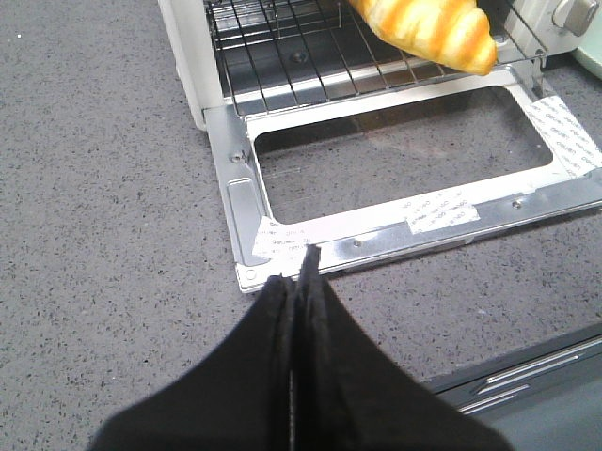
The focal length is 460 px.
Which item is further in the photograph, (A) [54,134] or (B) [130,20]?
(B) [130,20]

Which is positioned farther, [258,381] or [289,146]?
[289,146]

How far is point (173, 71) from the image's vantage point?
0.466 m

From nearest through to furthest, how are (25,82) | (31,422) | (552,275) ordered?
(31,422) < (552,275) < (25,82)

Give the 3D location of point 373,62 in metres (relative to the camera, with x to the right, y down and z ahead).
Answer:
(0.062, -0.123, 0.399)

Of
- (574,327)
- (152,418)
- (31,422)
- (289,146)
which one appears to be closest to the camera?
(152,418)

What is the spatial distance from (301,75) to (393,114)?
0.307ft

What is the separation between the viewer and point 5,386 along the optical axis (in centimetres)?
30.1

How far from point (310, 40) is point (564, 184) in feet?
0.791

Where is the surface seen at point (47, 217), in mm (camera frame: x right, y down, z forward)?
(-204, 10, 373)

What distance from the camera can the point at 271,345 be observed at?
0.273 feet

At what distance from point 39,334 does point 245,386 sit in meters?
0.310

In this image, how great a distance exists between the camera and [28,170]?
400 millimetres

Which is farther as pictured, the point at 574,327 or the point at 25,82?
the point at 25,82

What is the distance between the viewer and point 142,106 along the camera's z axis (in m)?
0.440

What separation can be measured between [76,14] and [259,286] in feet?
1.366

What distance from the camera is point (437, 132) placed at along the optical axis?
41.0 centimetres

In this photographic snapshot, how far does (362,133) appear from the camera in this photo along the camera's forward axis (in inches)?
16.22

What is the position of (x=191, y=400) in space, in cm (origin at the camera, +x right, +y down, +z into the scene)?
(-1.5, 2.7, 6.3)

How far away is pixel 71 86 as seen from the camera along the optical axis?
45.8 centimetres

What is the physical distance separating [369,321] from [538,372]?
0.159 m

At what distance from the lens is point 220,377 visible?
2.79 inches
